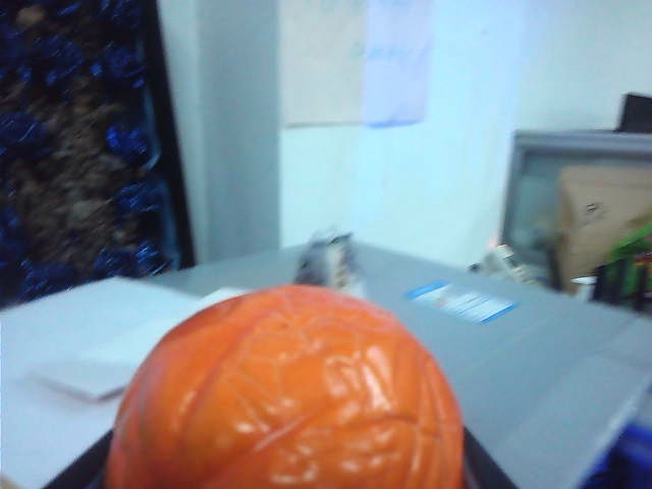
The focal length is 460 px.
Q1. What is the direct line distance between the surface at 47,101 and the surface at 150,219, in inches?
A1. Close to 6.0 inches.

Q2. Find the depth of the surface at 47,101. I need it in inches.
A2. Looks like 18.6 inches.

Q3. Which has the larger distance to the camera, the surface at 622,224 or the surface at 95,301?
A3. The farther one is the surface at 622,224.

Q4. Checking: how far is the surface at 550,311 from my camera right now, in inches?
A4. The camera is 12.2 inches from the surface at 550,311.

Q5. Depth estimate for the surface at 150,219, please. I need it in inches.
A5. Roughly 20.3 inches from the viewpoint.

